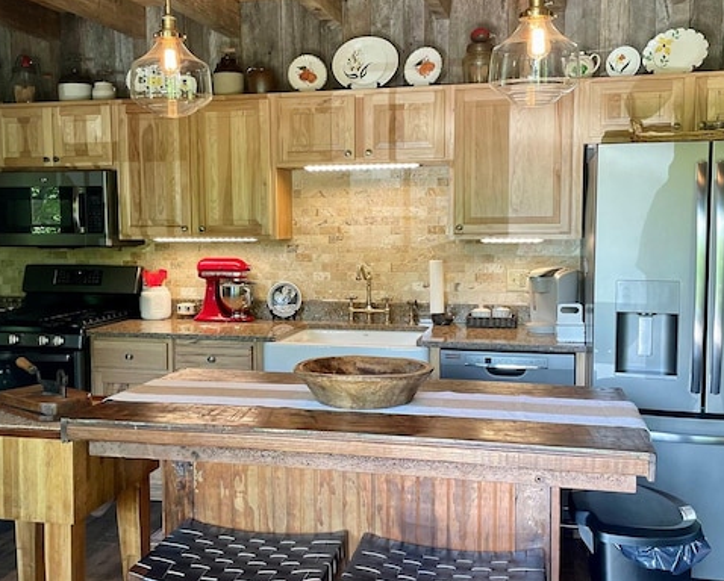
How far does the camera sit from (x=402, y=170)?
4.39m

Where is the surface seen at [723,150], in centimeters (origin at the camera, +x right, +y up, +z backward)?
(147, 57, -317)

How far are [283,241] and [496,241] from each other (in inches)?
48.1

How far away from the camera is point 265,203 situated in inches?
166

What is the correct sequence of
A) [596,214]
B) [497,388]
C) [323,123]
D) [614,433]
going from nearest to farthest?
1. [614,433]
2. [497,388]
3. [596,214]
4. [323,123]

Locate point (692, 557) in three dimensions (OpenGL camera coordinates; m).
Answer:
(0.96, -0.78, -2.28)

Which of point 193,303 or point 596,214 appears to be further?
point 193,303

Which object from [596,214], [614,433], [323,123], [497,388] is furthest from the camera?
[323,123]

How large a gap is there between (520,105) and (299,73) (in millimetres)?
2036

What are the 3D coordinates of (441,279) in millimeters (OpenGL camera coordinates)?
(432, 62, -4241)

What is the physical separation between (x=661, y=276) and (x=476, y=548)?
162cm

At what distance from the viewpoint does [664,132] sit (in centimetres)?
344

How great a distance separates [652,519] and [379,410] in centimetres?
92

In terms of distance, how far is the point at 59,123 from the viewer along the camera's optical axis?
14.4 feet

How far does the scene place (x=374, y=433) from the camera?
1.97 m

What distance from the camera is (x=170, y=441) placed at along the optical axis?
81.4 inches

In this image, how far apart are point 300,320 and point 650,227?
2044 mm

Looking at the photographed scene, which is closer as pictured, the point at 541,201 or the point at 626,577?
the point at 626,577

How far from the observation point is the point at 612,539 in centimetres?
230

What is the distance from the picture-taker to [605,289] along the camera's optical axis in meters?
3.34

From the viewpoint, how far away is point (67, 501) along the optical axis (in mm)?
2312

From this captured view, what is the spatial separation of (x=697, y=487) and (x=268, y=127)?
270 cm
